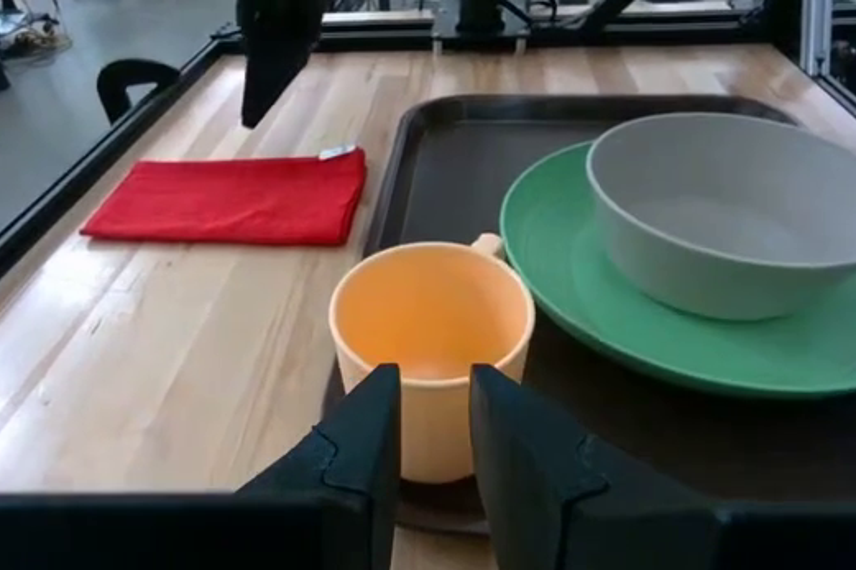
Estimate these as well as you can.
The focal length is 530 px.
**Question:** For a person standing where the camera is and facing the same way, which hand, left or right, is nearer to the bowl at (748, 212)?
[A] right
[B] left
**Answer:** [A] right

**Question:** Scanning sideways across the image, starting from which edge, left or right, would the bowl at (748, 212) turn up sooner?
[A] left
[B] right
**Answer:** [B] right

